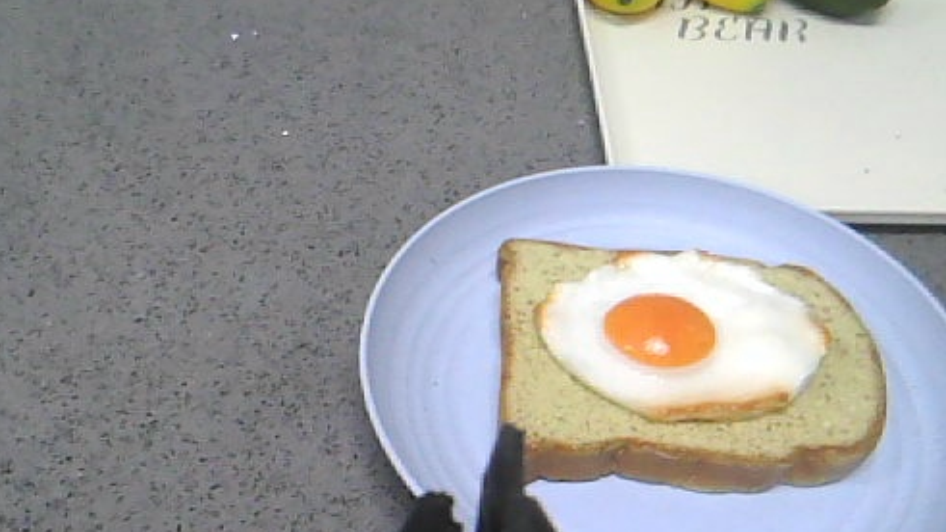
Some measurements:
Width of the egg slice greater than 50 mm? Write 1 for yes and 0 for no.

1

If I'm looking through this camera, how far away is the bread? Give it in mm. Tell me briefly.

326 mm.

Depth to the egg slice, please. Give it in mm. Tell me briefly.

About 344 mm.

